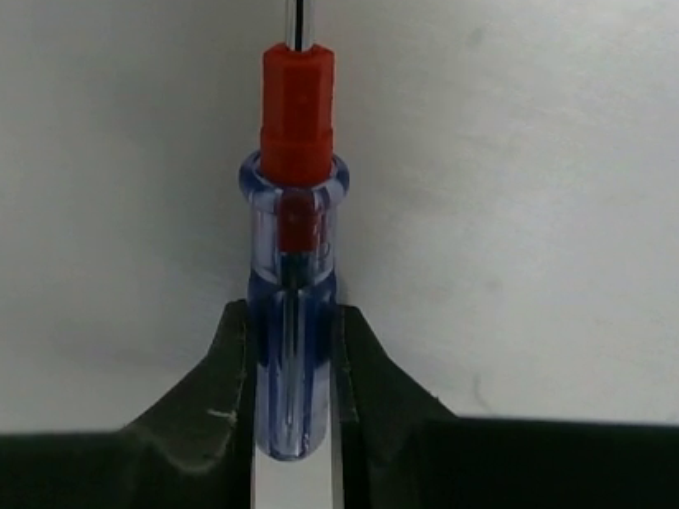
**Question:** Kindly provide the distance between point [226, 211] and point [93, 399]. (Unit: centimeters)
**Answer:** 7.4 cm

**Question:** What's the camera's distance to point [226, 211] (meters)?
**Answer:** 0.140 m

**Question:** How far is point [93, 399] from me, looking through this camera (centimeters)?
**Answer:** 17.5 cm

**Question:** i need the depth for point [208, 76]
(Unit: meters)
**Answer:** 0.123 m

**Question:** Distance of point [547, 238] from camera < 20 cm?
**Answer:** Yes

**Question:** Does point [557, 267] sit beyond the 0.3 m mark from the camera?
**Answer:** No

